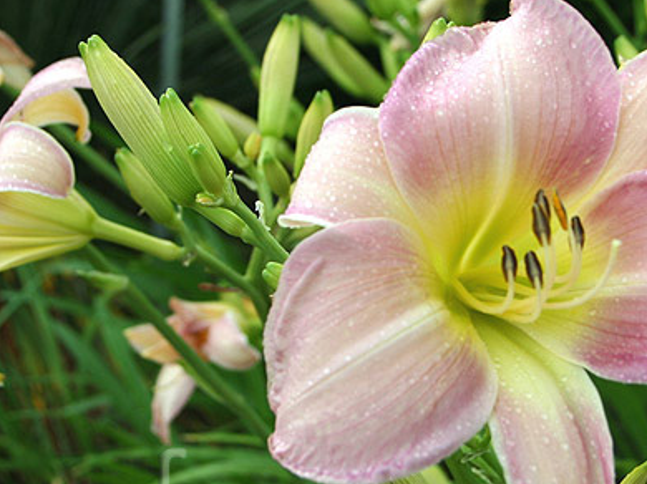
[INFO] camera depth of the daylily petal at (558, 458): 404 mm
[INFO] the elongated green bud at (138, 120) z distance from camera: 458 mm
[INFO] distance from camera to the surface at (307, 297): 393 mm
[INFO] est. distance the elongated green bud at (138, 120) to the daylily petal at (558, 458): 142 mm
